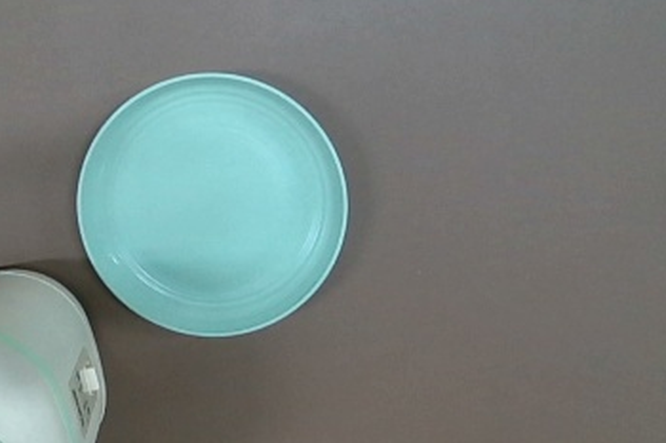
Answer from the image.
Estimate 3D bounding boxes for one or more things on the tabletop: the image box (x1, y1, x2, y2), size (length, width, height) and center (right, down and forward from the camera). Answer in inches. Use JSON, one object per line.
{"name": "turquoise plate", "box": [78, 72, 348, 337], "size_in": [7.7, 7.7, 0.7], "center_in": [-3.6, -0.4, 21.8]}

